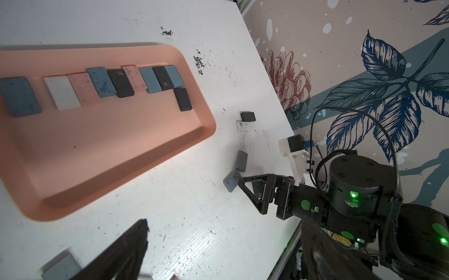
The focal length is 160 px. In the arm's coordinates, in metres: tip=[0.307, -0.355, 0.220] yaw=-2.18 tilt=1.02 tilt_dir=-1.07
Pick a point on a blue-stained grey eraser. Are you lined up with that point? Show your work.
Blue-stained grey eraser: at (178, 84)
Spot straight below the gripper: (147, 214)
Gap right in the image ≈ 0.016 m
Gap up in the image ≈ 0.233 m
Image right, in the arm's axes = (cos(yaw), sin(yaw)) = (cos(-2.18), sin(-2.18)) = (-0.572, -0.820)
Image up, in the arm's axes = (-sin(yaw), cos(yaw)) = (0.820, -0.572)
Move = gap right × image right + gap up × image up = 0.016 × (-0.572, -0.820) + 0.233 × (0.820, -0.572) = (0.182, -0.146) m
Goal = tip + move = (0.307, -0.355) + (0.182, -0.146) = (0.489, -0.501) m
Distance to move = √(0.182² + (-0.146)²) = 0.233 m
Lined up (within 0.02 m)? 0.233 ≥ 0.02, so no
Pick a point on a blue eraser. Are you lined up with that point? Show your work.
Blue eraser: at (103, 85)
Spot straight below the gripper: (147, 214)
Gap right in the image ≈ -0.100 m
Gap up in the image ≈ 0.178 m
Image right, in the arm's axes = (cos(yaw), sin(yaw)) = (cos(-2.18), sin(-2.18)) = (-0.572, -0.820)
Image up, in the arm's axes = (-sin(yaw), cos(yaw)) = (0.820, -0.572)
Move = gap right × image right + gap up × image up = -0.100 × (-0.572, -0.820) + 0.178 × (0.820, -0.572) = (0.203, -0.020) m
Goal = tip + move = (0.307, -0.355) + (0.203, -0.020) = (0.510, -0.375) m
Distance to move = √(0.203² + (-0.020)²) = 0.204 m
Lined up (within 0.02 m)? 0.204 ≥ 0.02, so no
